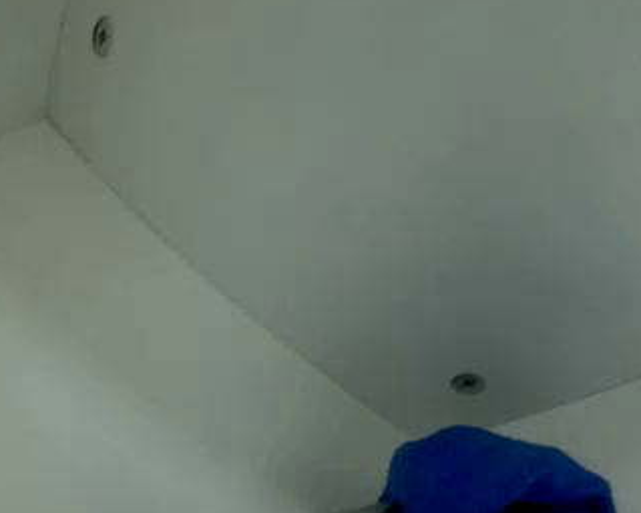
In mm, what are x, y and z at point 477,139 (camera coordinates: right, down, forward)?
(36, -31, 71)

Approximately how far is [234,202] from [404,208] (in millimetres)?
58

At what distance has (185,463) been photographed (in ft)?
0.306

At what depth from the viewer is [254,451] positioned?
106 mm

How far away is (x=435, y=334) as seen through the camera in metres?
0.101

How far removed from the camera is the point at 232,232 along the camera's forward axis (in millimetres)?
118

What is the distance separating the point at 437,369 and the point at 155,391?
10.8 cm

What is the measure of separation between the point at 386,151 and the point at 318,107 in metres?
0.022

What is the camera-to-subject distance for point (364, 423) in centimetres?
13.4

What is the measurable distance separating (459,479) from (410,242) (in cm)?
7.3

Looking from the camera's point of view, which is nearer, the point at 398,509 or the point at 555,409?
the point at 398,509

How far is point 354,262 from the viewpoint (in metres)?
0.102

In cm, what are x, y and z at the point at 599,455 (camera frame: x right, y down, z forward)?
(9.8, 6.8, 6.1)

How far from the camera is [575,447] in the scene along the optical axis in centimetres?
7.2

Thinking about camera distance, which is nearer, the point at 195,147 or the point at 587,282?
the point at 587,282

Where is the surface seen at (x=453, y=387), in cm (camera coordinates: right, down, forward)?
(5.3, 5.3, 11.0)

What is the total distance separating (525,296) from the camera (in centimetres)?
8.0

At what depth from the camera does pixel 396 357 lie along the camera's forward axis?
11.4 cm

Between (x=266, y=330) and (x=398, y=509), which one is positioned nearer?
(x=398, y=509)

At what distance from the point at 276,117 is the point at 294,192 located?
0.072 feet

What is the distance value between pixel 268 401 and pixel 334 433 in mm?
34
